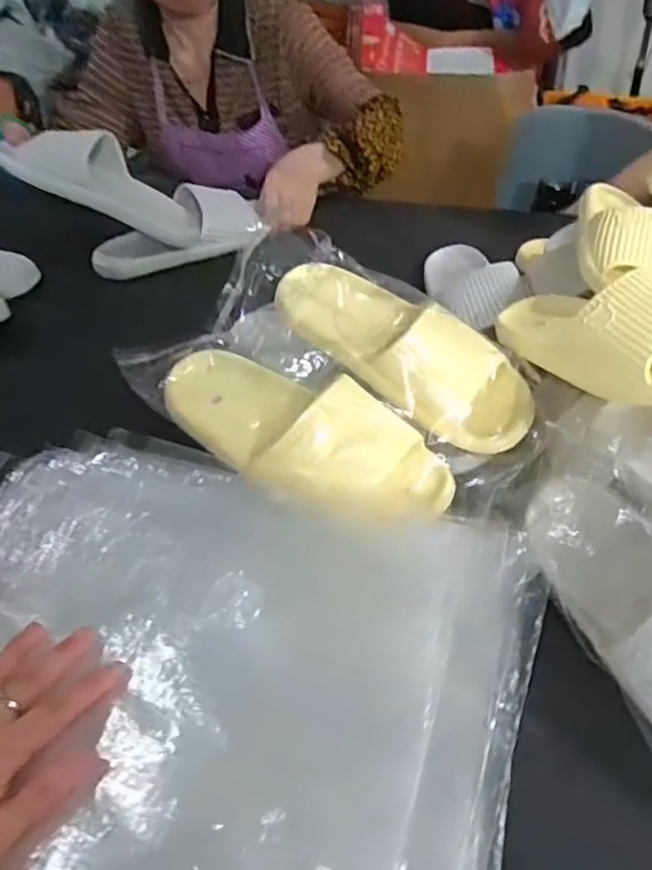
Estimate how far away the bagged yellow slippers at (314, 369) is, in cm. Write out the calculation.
Opposite edges: (117, 350), (533, 488)
True size across the view ≈ 38.7 cm
Size in the image = √((533 - 117)² + (488 - 350)²) = 438 px
Focal length ≈ 640 px
Depth = focal length × true size / size in the image = 640 × 38.7 / 438 = 56.5 cm
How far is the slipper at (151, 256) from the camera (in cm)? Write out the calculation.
Opposite edges: (91, 255), (257, 211)
True size across the view ≈ 23.6 cm
Size in the image = √((257 - 91)² + (255 - 211)²) = 172 px
Depth = focal length × true size / size in the image = 640 × 23.6 / 172 = 87.8 cm
